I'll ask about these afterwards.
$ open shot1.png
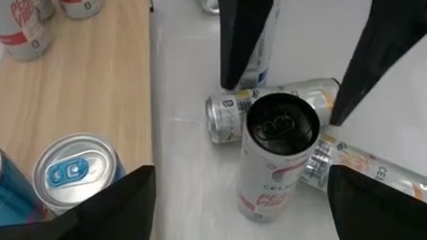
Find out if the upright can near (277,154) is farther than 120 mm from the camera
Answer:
Yes.
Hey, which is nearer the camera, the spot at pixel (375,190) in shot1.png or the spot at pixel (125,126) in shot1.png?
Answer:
spot at pixel (375,190) in shot1.png
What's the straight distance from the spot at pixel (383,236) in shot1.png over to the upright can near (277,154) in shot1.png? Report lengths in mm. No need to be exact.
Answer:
166
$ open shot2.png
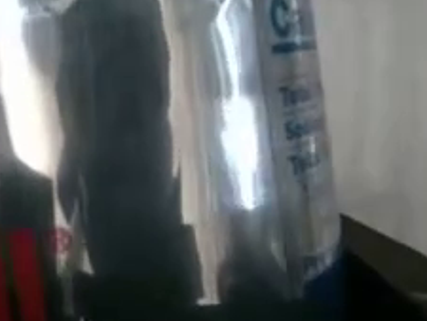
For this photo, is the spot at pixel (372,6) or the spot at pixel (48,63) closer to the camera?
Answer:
spot at pixel (48,63)
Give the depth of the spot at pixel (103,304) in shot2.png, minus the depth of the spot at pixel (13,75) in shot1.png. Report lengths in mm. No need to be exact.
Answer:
-360
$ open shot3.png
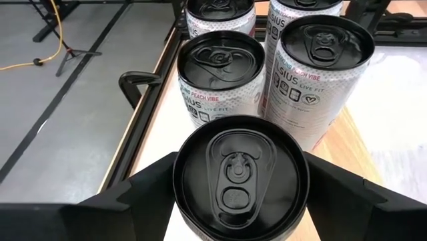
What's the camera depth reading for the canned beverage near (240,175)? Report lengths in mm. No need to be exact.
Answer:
83
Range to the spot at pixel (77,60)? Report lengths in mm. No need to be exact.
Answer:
1804
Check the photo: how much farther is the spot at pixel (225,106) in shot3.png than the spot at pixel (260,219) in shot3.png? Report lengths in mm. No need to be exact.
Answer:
42
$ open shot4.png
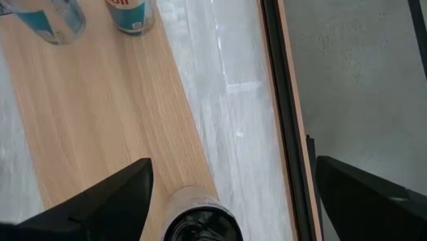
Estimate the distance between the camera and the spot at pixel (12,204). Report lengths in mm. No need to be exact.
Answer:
327
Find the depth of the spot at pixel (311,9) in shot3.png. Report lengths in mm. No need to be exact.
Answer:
153
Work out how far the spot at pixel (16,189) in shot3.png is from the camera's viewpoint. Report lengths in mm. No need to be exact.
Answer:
1185
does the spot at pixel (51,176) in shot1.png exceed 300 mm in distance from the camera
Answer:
No.
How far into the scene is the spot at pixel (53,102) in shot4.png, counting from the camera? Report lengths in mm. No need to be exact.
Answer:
312
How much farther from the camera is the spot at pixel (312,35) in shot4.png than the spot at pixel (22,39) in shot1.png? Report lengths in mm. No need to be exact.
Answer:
960
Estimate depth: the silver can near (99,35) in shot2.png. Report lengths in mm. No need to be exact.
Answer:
65
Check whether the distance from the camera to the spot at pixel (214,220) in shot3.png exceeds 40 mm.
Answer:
Yes.
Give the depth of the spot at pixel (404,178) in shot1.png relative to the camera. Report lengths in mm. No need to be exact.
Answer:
331
